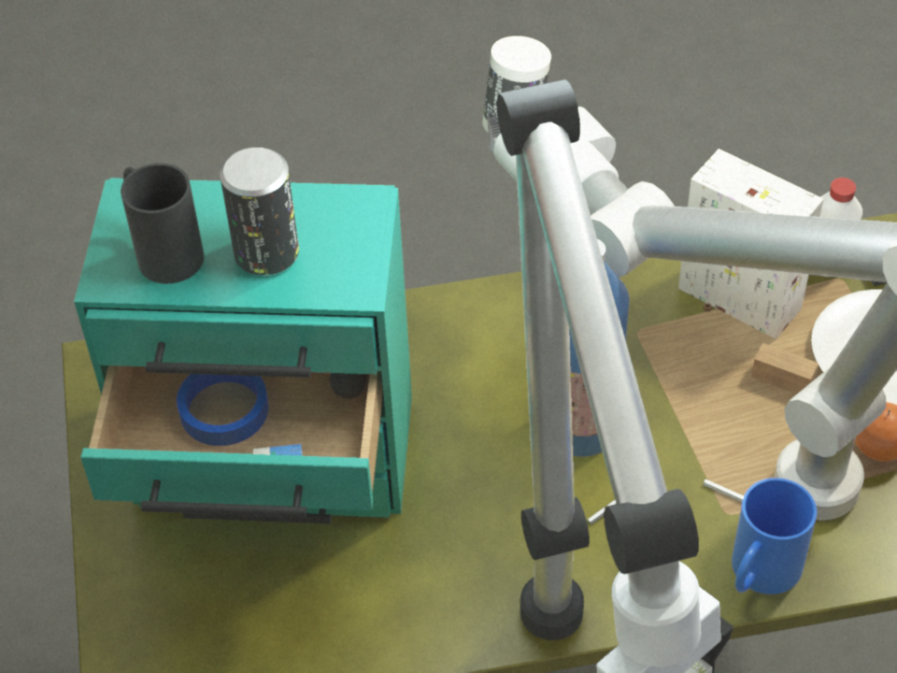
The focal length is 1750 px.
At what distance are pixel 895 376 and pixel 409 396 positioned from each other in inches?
22.97

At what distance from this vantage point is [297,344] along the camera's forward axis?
1.748 meters

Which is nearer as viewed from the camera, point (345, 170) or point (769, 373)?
point (769, 373)

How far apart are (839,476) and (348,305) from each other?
0.608 metres

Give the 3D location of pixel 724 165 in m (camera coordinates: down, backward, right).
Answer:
(-0.201, -2.058, 0.325)

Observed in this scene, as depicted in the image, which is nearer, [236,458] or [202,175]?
[236,458]

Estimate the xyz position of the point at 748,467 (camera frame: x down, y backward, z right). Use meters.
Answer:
(0.152, -2.021, 0.348)

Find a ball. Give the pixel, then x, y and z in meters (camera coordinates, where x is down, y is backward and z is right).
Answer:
[348,384], at (0.051, -1.838, -0.106)

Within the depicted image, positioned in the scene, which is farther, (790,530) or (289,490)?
(790,530)

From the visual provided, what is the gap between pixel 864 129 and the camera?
324.8cm

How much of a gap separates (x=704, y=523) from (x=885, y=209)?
131.8 centimetres

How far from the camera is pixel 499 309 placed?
7.164ft

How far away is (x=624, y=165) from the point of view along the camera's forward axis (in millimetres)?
3203

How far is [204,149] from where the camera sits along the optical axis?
10.692 ft

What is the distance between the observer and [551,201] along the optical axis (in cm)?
139.4

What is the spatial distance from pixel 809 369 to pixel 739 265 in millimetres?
325

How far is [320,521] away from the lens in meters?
1.930

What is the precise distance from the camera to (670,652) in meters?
1.361
